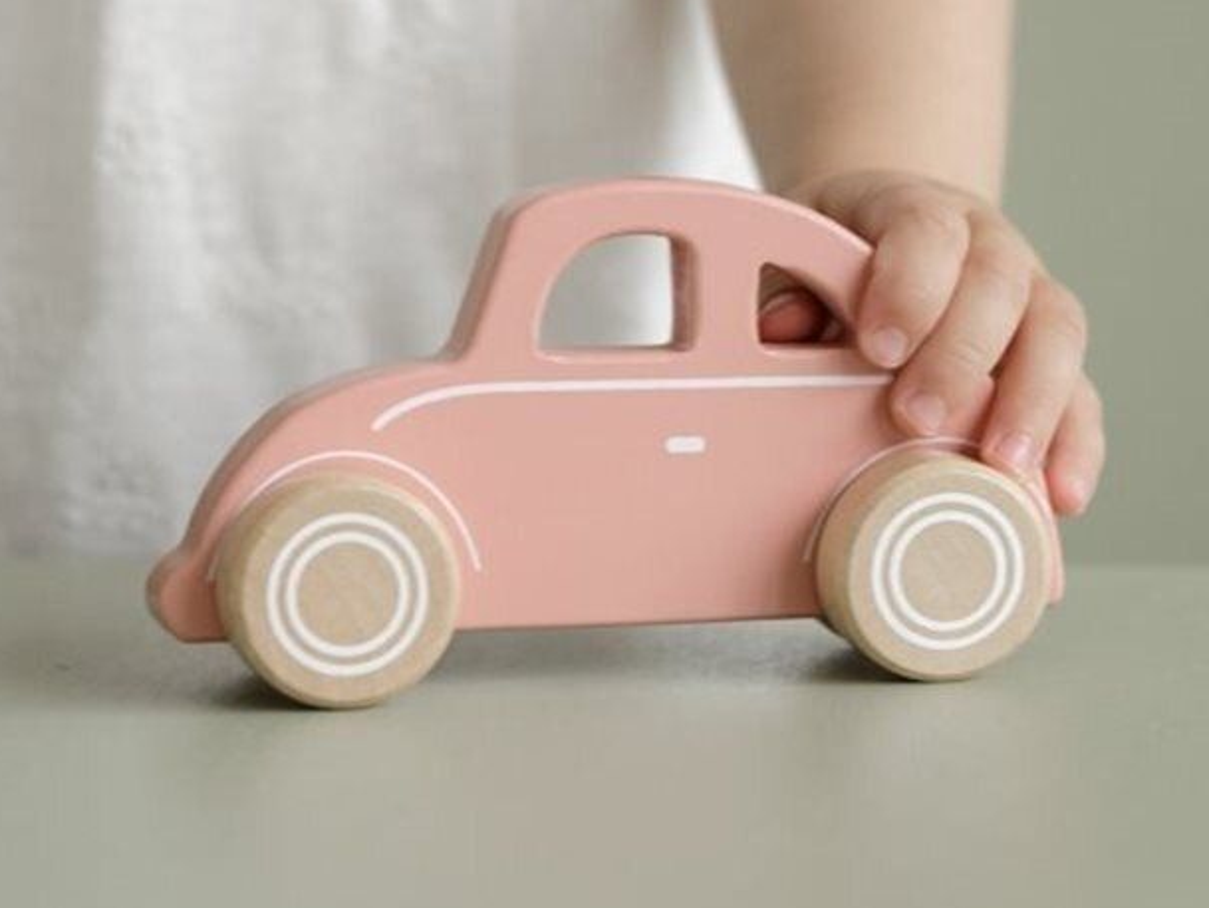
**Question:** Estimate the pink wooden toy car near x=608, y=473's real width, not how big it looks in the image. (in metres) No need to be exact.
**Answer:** The width across the pink wooden toy car near x=608, y=473 works out to 0.07 metres.

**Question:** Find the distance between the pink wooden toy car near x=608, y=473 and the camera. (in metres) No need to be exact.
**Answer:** The pink wooden toy car near x=608, y=473 sits 0.74 metres from the camera.

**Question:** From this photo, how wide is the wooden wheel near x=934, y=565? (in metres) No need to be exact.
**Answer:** The real width of the wooden wheel near x=934, y=565 is roughly 0.04 metres.

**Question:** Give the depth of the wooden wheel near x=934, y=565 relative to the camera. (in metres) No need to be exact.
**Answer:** Relative to the camera, the wooden wheel near x=934, y=565 sits at a depth of 0.74 metres.

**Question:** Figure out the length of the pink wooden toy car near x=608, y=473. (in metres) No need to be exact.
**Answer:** The estimated length of the pink wooden toy car near x=608, y=473 is 0.14 metres.

